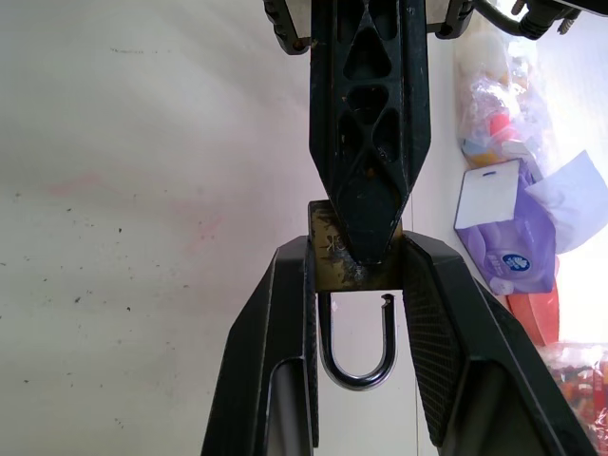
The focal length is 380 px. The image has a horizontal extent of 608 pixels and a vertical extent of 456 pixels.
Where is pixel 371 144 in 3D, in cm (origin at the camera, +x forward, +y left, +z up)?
(8.8, -1.7, 2.0)

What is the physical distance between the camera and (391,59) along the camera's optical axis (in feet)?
0.291

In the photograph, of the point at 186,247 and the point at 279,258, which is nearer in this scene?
the point at 279,258

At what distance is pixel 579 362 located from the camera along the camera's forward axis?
0.430 metres

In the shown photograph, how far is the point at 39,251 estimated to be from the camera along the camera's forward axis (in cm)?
12.4

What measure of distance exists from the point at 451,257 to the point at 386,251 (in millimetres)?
16

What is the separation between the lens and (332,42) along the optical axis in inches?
3.61

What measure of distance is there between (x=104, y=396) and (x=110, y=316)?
27 millimetres

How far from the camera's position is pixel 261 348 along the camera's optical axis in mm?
62

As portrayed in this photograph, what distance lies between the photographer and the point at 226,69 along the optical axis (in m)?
0.205

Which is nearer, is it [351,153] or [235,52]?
[351,153]

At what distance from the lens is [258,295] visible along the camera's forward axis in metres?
0.071

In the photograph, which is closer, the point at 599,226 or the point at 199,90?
the point at 199,90

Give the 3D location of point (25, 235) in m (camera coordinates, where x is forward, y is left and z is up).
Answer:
(0.122, 0.090, -0.002)

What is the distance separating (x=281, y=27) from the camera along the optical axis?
0.383ft

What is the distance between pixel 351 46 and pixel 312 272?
0.182 feet

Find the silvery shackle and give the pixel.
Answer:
(357, 371)

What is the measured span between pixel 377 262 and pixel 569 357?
0.483 meters
